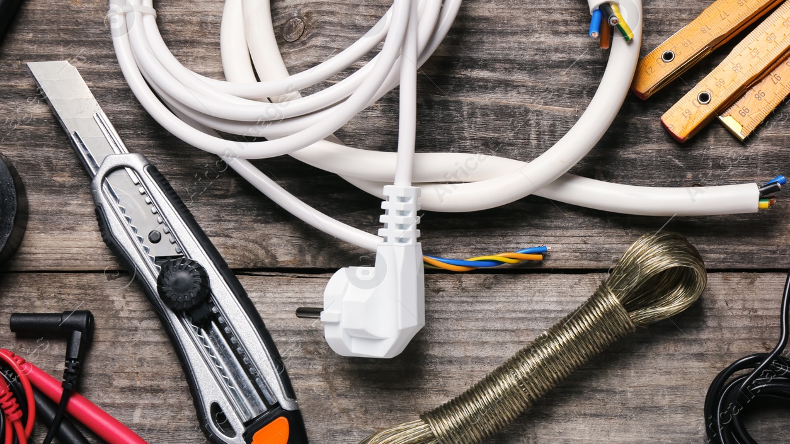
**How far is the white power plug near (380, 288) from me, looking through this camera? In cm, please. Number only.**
28.1

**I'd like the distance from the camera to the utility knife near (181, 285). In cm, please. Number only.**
30.5

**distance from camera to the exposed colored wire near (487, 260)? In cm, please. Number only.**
31.8

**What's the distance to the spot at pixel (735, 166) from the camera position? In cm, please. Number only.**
32.9

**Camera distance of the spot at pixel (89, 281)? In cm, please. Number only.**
32.7

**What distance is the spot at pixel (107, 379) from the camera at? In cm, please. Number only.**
32.1

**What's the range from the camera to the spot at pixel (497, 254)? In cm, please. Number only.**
32.3

